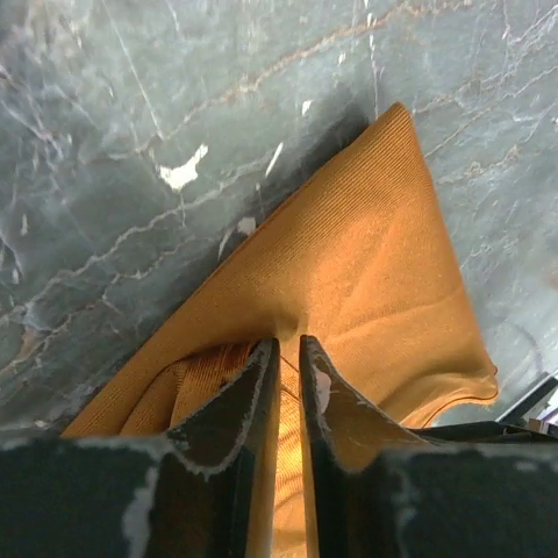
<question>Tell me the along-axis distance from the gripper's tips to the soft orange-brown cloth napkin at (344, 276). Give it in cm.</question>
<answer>Approx. 1.4 cm.</answer>
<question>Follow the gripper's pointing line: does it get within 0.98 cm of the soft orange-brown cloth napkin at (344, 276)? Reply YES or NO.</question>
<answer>NO</answer>
